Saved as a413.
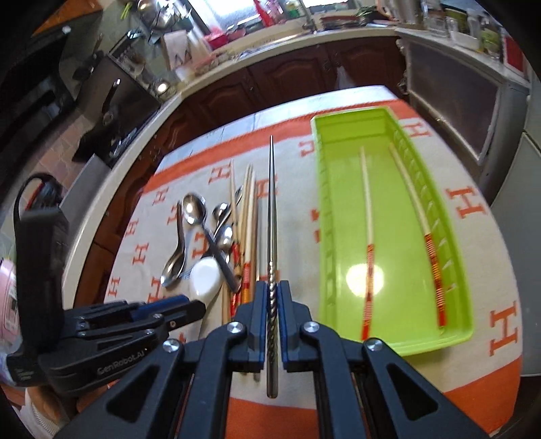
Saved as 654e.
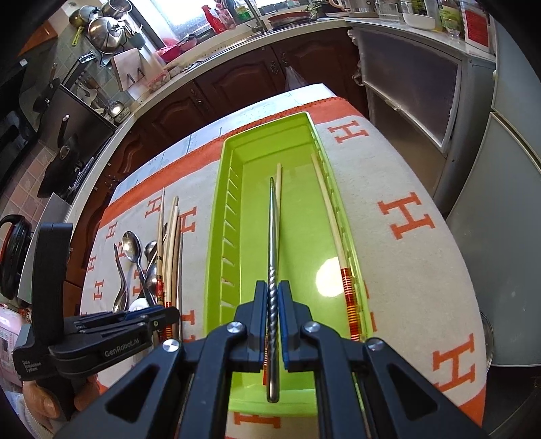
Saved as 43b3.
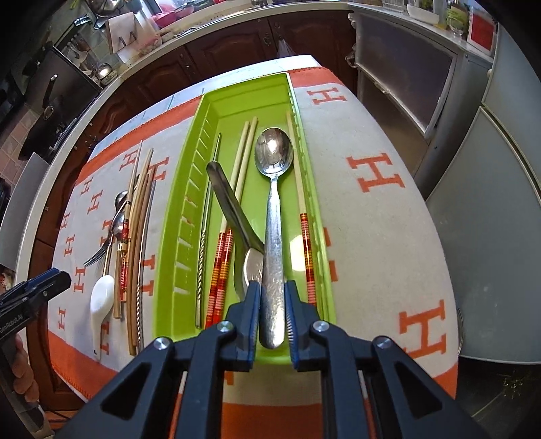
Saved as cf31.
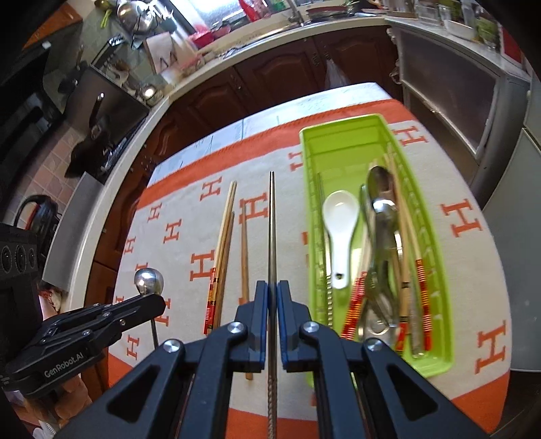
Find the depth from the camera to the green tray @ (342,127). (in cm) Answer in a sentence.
I'd estimate 24.6 cm.
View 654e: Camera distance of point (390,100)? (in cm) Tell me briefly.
Depth: 55.5 cm.
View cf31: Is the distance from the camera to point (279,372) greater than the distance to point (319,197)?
no
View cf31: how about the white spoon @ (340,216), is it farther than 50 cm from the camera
no
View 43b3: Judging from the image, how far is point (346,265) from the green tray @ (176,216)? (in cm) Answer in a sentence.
They're about 14.2 cm apart.
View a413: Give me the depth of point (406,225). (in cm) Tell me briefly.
Depth: 18.1 cm.
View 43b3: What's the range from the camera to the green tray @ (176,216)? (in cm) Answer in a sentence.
The green tray @ (176,216) sits about 15.8 cm away.
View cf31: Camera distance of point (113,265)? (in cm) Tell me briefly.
About 45.5 cm.
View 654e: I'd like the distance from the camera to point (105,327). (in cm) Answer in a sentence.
It's roughly 10.8 cm from the lens.
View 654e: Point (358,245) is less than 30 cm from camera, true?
yes
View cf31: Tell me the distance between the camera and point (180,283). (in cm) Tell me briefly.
28.9 cm from the camera.
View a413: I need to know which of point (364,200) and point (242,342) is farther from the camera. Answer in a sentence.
Point (364,200) is further.
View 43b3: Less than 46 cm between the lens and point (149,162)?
yes
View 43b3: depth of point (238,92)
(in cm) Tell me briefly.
22.9 cm from the camera.
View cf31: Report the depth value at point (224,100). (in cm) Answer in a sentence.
I'd estimate 81.3 cm.
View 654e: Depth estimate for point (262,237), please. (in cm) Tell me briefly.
21.4 cm or so.
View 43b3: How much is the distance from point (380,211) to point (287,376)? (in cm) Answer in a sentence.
I get 15.3 cm.
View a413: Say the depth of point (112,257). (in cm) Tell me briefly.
44.6 cm, roughly.
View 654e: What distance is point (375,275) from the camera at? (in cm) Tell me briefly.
Maybe 15.6 cm.
